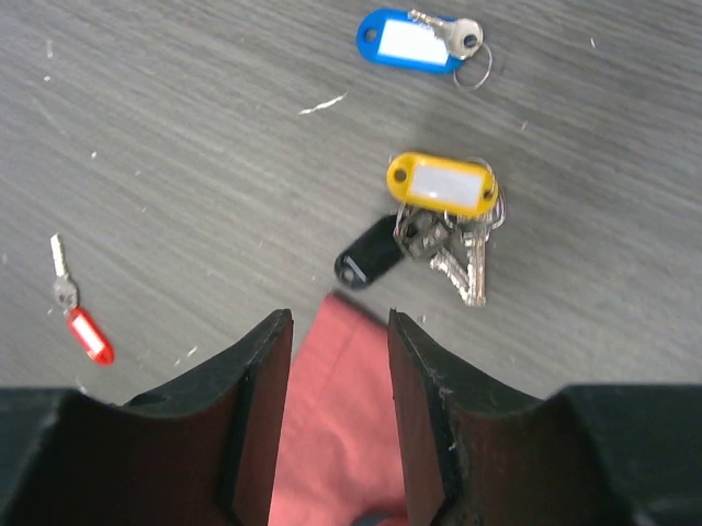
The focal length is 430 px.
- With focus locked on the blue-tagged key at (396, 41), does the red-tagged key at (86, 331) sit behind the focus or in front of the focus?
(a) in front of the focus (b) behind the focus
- (b)
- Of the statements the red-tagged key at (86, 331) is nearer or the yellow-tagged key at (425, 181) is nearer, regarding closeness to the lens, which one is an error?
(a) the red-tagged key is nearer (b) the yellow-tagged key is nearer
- (a)
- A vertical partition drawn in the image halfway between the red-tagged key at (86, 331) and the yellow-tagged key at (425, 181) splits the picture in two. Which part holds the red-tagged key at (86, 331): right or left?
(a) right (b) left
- (b)
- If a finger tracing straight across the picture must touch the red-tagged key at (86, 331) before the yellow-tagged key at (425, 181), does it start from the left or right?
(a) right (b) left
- (b)
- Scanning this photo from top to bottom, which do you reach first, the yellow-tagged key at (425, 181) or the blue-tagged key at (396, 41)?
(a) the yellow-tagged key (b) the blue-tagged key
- (b)
